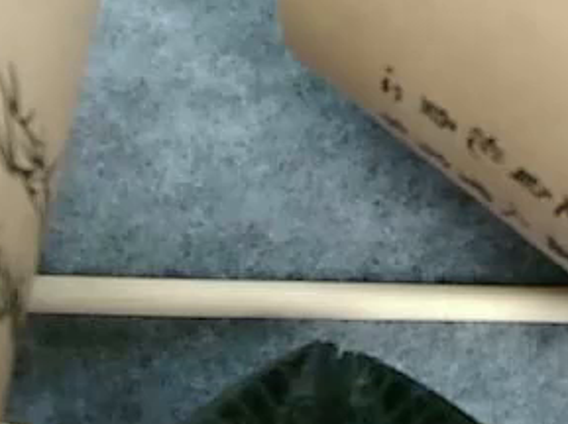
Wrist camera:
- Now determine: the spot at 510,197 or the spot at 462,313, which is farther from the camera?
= spot at 462,313
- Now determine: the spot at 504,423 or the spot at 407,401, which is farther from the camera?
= spot at 504,423
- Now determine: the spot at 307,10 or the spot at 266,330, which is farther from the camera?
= spot at 266,330
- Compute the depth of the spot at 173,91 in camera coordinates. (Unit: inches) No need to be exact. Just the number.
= 6
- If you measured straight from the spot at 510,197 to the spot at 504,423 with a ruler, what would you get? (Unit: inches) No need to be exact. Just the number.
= 2
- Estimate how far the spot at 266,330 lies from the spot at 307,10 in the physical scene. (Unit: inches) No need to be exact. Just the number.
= 2
